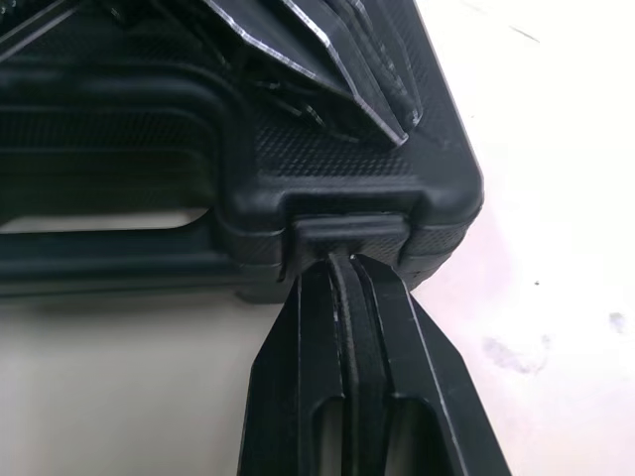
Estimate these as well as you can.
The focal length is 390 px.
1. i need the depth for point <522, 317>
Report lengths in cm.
14.1 centimetres, roughly.
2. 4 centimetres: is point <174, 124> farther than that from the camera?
yes
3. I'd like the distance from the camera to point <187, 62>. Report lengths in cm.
It's roughly 9.7 centimetres from the lens.
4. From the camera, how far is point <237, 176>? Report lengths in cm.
That's 8.7 centimetres.
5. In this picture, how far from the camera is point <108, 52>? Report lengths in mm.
Close to 97 millimetres.
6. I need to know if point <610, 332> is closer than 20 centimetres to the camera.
yes
